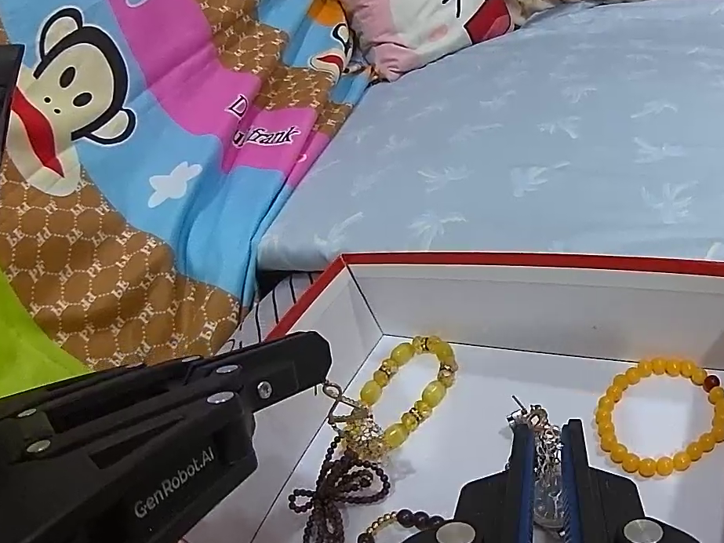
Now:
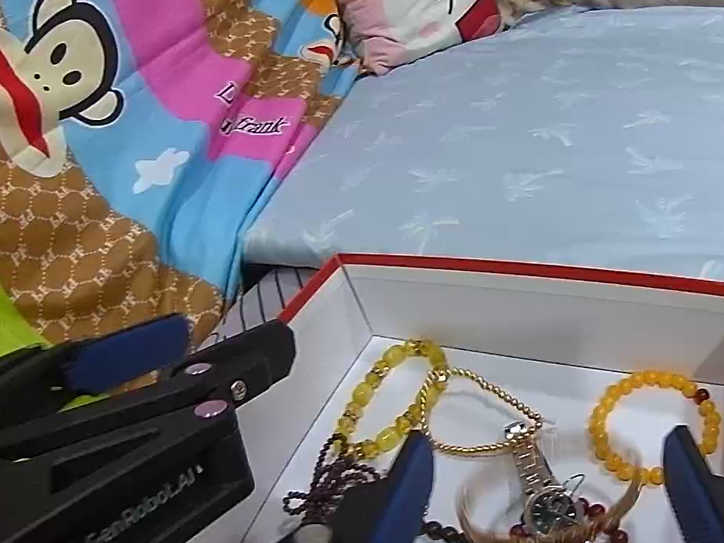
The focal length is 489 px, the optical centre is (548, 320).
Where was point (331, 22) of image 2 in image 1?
[339, 31]
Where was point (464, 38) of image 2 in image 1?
[474, 39]
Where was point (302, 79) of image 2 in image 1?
[312, 89]
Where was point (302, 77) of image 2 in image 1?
[312, 86]
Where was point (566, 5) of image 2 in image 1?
[575, 2]
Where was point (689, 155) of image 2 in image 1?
[696, 141]
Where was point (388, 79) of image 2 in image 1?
[400, 84]
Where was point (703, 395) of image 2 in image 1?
[713, 381]
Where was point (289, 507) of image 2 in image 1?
[295, 504]
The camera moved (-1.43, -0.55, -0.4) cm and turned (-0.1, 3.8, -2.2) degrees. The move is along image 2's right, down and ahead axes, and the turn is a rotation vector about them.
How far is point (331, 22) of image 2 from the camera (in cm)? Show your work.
In image 1: (339, 31)
Lens distortion: too large to triangulate
Estimated depth: about 61.6 cm
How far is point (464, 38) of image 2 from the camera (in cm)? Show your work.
In image 1: (474, 39)
Lens distortion: too large to triangulate
Estimated depth: about 78.1 cm
